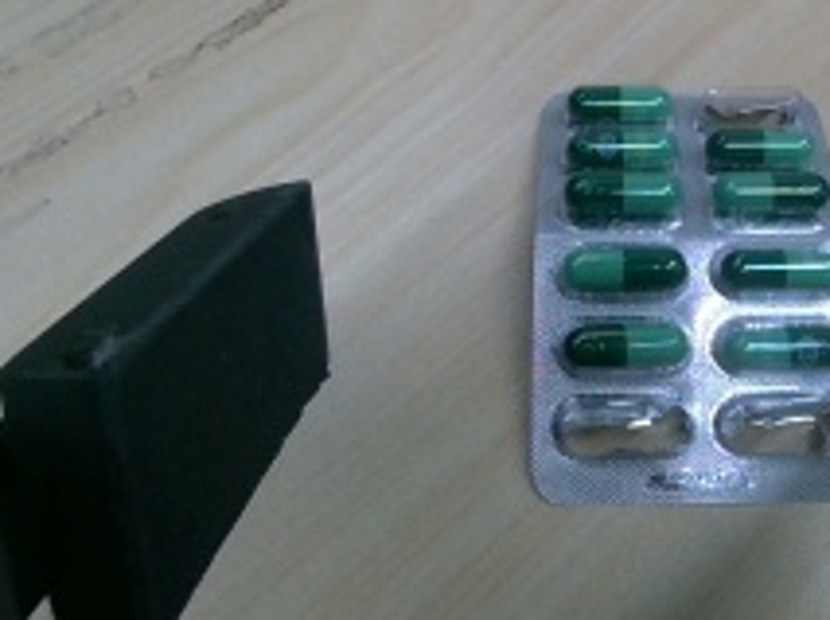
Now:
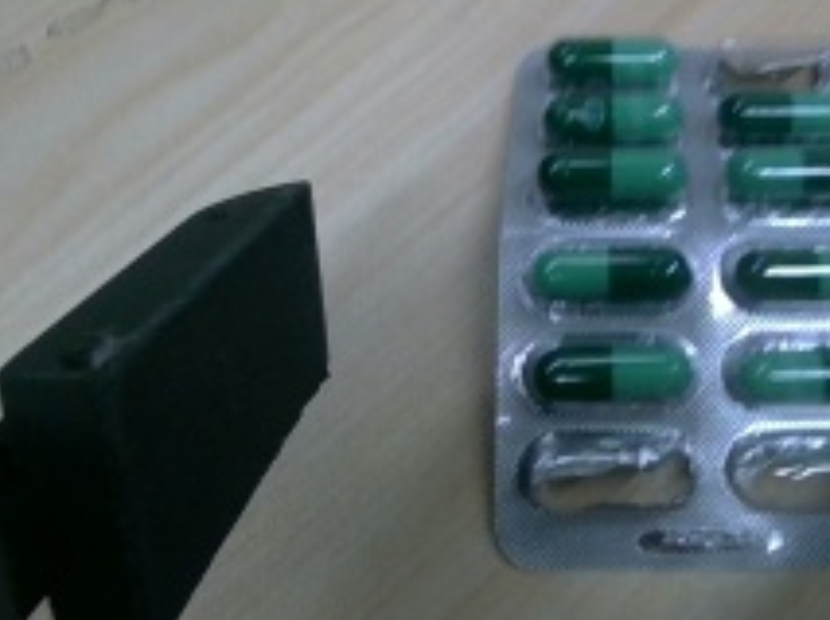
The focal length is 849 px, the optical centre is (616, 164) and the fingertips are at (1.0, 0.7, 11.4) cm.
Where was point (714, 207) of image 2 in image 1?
[703, 219]
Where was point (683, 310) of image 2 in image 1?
[680, 298]
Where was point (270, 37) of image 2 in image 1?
[336, 82]
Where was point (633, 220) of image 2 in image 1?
[639, 228]
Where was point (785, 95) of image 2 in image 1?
[759, 132]
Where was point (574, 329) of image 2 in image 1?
[595, 313]
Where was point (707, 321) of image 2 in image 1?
[698, 307]
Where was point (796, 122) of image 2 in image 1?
[768, 154]
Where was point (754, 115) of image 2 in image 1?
[733, 147]
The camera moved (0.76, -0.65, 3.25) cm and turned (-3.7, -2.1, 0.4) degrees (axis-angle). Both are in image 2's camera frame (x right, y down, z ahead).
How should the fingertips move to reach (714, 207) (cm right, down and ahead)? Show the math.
Same point in image 1: (703, 219)
Lens distortion: small
Without the rotation = (703, 219) rotated by (3.7, 2.1, -0.4) degrees = (735, 163)
Disparity in y = 163 − 207 = -44 px
Pixels from centre = 163 − 164 = -1 px
Depth = (focal length × move down − pixels from centre × move ahead) / disparity = (849 × (-0.65) − (-1) × 3.25) / (-44) = (-551.85 − (-3.25)) / (-44) = -548.6 / (-44) = 12.5 cm
Right of the camera = (x − centre x) × depth / focal length = (714 − 616) × 12.5 / 849 = 1.4 cm
Down from the camera = (y − centre y) × depth / focal length = (207 − 164) × 12.5 / 849 = 0.6 cm
From the fingertips = (right, down, depth) − fingertips = (1.4, 0.6, 12.5) − (1.0, 0.7, 11.4) = (0.4, -0.1, 1.1) cm
Between the fingers? maybe
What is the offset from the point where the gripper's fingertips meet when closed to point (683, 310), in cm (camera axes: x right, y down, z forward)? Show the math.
Same point in image 1: (680, 298)
Lens distortion: small
Without the rotation = (680, 298) rotated by (3.7, 2.1, -0.4) degrees = (712, 242)
Disparity in y = 242 − 310 = -68 px
Pixels from centre = 242 − 164 = 78 px
Depth = (focal length × move down − pixels from centre × move ahead) / disparity = (849 × (-0.65) − 78 × 3.25) / (-68) = (-551.85 − 253.5) / (-68) = -805.35 / (-68) = 11.8 cm
Right of the camera = (x − centre x) × depth / focal length = (683 − 616) × 11.8 / 849 = 0.9 cm
Down from the camera = (y − centre y) × depth / focal length = (310 − 164) × 11.8 / 849 = 2.0 cm
From the fingertips = (right, down, depth) − fingertips = (0.9, 2.0, 11.8) − (1.0, 0.7, 11.4) = (-0.1, 1.3, 0.4) cm
Between the fingers? maybe
